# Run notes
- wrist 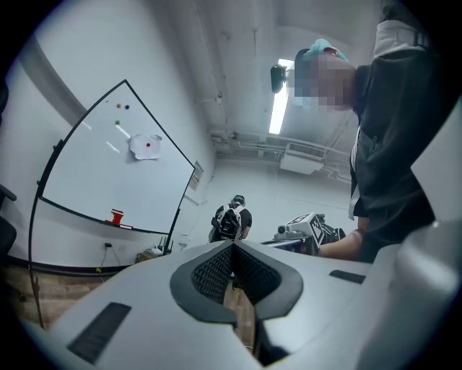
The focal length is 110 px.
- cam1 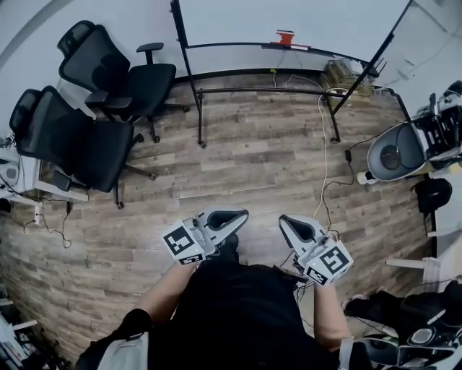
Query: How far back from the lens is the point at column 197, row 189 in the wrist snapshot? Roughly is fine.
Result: That's 259 centimeters.
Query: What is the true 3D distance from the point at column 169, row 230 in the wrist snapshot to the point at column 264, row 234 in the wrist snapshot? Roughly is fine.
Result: Around 202 centimeters, point to point.
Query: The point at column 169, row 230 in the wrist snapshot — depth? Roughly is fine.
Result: It's about 112 centimeters away.
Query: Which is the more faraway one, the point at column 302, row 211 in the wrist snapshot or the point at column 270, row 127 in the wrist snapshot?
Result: My answer is the point at column 302, row 211 in the wrist snapshot.
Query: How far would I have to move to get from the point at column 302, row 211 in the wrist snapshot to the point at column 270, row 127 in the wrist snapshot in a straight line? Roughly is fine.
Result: It's about 214 centimeters.
